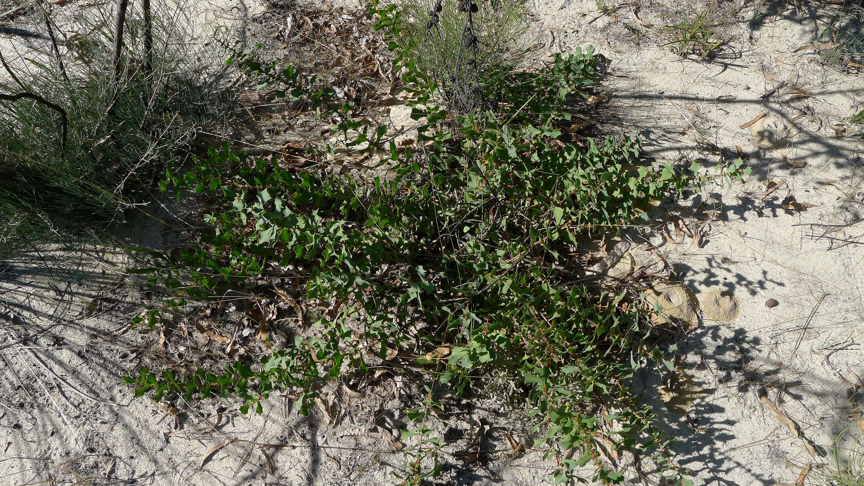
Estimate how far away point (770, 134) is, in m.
2.94
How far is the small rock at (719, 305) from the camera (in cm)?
258.4
